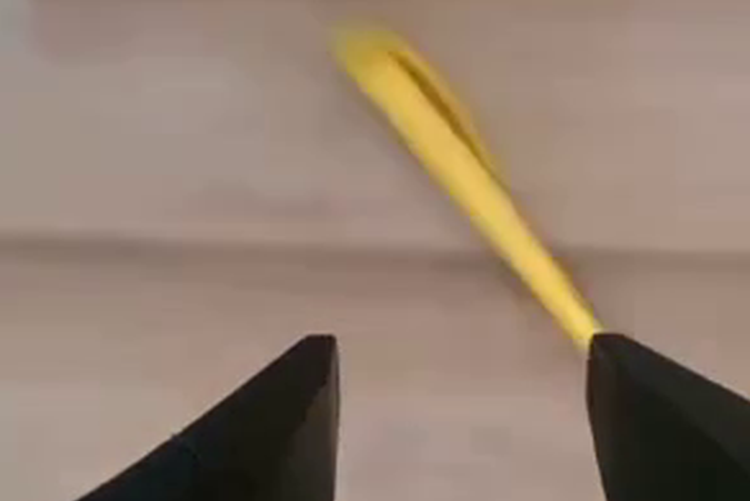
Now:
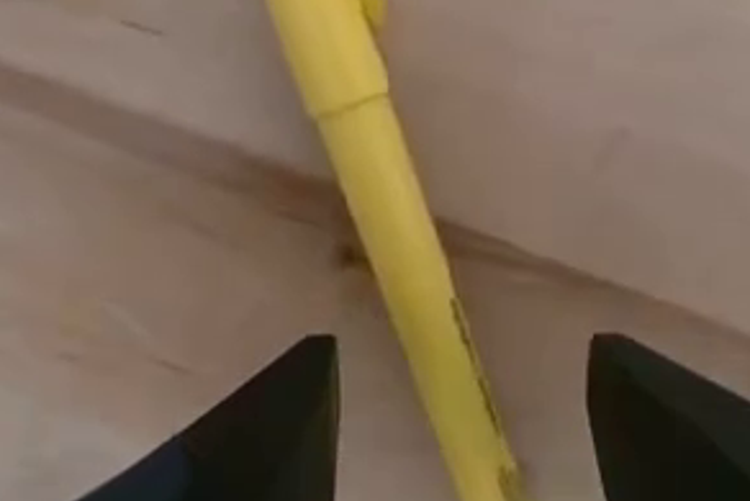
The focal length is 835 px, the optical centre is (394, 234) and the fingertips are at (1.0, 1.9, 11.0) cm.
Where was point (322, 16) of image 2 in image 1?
[456, 168]
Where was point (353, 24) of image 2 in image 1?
[470, 164]
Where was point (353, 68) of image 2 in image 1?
[480, 186]
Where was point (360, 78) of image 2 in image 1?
[485, 189]
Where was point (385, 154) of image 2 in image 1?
[509, 220]
